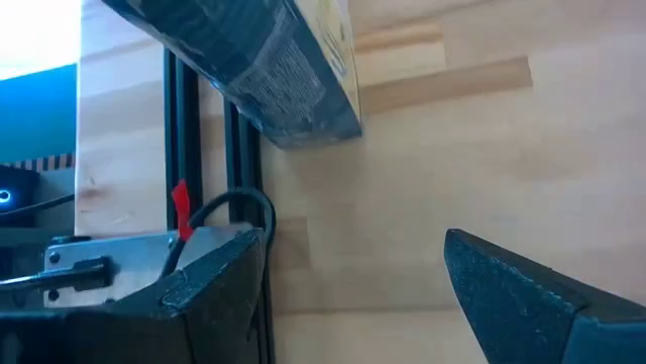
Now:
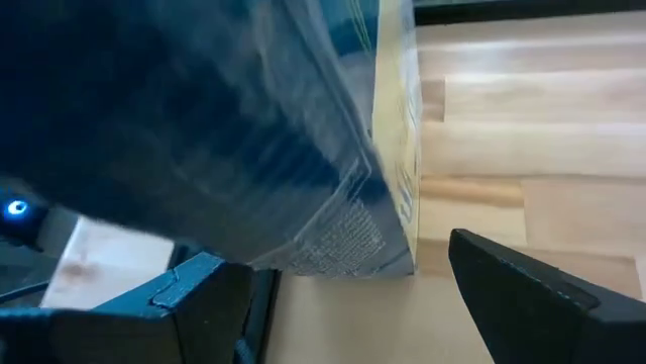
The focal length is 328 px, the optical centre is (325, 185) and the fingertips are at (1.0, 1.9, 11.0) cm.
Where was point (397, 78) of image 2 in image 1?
out of view
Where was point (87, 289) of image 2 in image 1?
[107, 205]
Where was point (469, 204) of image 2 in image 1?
[399, 47]
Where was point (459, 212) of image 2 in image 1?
[391, 56]
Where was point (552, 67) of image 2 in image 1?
out of view
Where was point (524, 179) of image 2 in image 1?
[442, 15]
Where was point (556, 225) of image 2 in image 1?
[470, 46]
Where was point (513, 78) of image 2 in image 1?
out of view
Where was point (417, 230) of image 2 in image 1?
[355, 81]
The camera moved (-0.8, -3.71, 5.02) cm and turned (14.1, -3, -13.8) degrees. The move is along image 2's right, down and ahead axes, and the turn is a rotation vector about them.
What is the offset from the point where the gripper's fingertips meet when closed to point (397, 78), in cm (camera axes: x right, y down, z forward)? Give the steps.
Match in image 1: out of view, so can't triangulate
Depth ~ 12.6 cm
Right of the camera = (x - centre x) * depth / focal length = (397 - 325) * 12.6 / 328 = 2.8 cm
Down from the camera = (y - centre y) * depth / focal length = (78 - 185) * 12.6 / 328 = -4.1 cm
Offset = (right, down, depth) - fingertips = (2.8, -4.1, 12.6) - (1.0, 1.9, 11.0) = (1.8, -6.0, 1.6) cm
Between the fingers? no
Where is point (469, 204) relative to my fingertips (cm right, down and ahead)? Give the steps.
Match in image 1: (399, 47)
Lens distortion: small
Corrected for the turn = (399, 47) rotated by (-14.1, 3, 13.8) degrees = (432, 155)
Shift in y = 155 - 204 = -49 px
Pixels from centre = 155 - 185 = -30 px
Depth = (focal length * move down - pixels from centre * move ahead) / shift = (328 * (-3.71) - (-30) * 5.02) / (-49) = (-1216.88 - (-150.6)) / (-49) = -1066.28 / (-49) = 21.8 cm
Right of the camera = (x - centre x) * depth / focal length = (469 - 325) * 21.8 / 328 = 9.6 cm
Down from the camera = (y - centre y) * depth / focal length = (204 - 185) * 21.8 / 328 = 1.3 cm
Offset = (right, down, depth) - fingertips = (9.6, 1.3, 21.8) - (1.0, 1.9, 11.0) = (8.6, -0.6, 10.8) cm
Between the fingers? no
